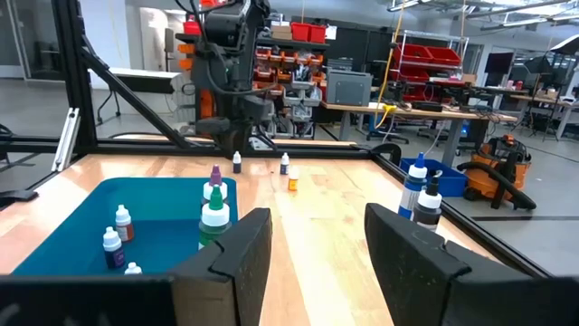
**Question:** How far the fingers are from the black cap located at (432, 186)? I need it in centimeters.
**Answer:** 32.6

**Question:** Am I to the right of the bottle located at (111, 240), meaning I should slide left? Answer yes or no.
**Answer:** Yes

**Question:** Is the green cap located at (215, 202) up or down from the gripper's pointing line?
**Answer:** down

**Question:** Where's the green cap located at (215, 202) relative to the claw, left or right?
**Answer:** left

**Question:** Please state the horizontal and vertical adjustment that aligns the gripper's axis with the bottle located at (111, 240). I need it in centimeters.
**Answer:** 21.2 to the left, 13.9 down

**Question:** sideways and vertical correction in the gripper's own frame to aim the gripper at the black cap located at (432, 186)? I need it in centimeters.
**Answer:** 17.6 to the right, 10.5 down

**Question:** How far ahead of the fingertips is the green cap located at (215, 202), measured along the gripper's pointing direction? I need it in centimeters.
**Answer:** 16.8

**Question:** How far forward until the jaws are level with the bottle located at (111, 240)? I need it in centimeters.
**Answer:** 18.0

